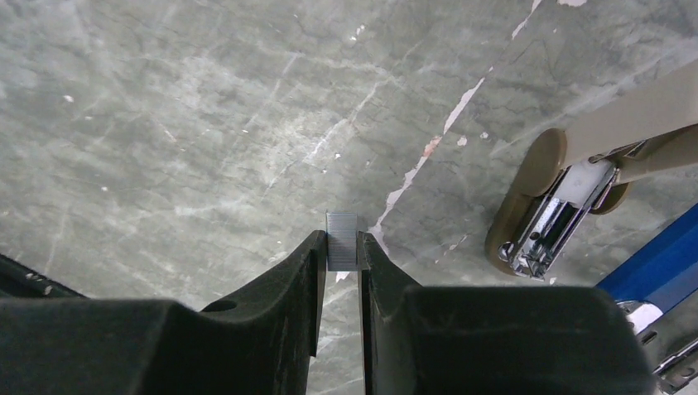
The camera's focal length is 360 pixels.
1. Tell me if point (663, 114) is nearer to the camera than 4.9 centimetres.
No.
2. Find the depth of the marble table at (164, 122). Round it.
About 16 centimetres.
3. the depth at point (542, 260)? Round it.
About 14 centimetres.
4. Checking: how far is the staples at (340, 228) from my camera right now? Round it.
About 15 centimetres.
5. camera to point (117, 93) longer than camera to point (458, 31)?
Yes.
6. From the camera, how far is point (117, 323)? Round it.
About 3 centimetres.
